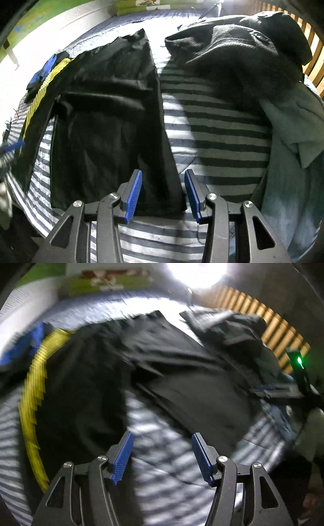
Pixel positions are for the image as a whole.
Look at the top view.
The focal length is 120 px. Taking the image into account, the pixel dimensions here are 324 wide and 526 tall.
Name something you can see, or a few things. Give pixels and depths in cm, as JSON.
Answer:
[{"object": "striped bed sheet", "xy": [219, 129], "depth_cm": 13.9}]

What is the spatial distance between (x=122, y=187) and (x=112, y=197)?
0.048ft

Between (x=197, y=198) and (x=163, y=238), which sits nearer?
(x=197, y=198)

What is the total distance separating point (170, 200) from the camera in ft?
0.370

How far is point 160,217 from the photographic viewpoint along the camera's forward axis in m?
0.109

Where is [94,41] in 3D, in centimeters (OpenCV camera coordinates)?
(-31.5, -44.8, 37.8)

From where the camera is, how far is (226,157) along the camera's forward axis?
0.124 m

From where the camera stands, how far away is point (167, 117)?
0.158m

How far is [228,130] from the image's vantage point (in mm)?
137

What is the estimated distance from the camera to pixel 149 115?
15.5 centimetres

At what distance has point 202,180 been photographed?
4.70 inches

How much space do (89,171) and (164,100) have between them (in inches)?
5.49

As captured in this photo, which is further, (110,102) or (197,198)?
(110,102)

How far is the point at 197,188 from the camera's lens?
8.4 centimetres

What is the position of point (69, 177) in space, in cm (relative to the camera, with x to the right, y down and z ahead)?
(-13.1, 5.5, 13.4)

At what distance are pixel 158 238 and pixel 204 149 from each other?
0.110 meters

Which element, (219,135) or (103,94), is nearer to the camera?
(219,135)

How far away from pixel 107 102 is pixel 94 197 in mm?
135
